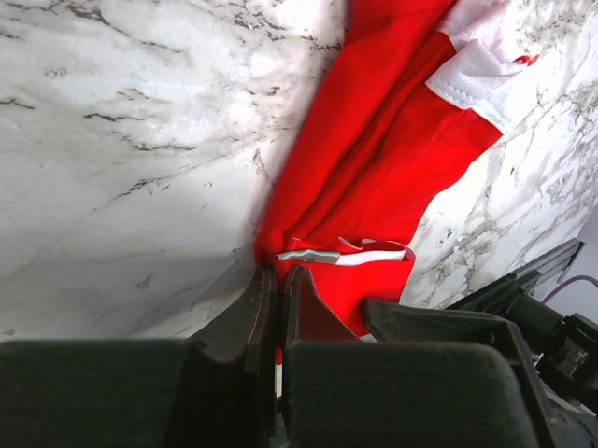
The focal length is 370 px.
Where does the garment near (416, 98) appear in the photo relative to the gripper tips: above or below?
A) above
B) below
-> A) above
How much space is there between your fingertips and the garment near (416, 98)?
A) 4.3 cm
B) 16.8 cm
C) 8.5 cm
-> C) 8.5 cm
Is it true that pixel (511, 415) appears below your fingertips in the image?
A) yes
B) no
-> A) yes
